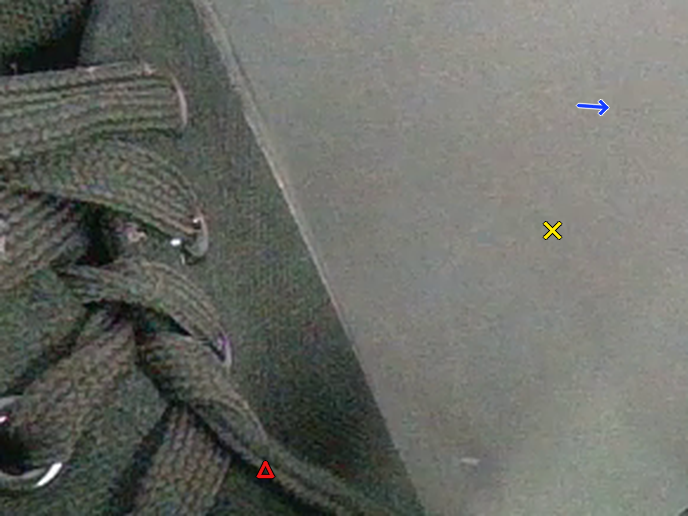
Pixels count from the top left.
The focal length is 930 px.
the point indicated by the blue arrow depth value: 0.266 m
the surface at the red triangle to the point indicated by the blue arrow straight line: 0.198 m
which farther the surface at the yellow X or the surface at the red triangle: the surface at the yellow X
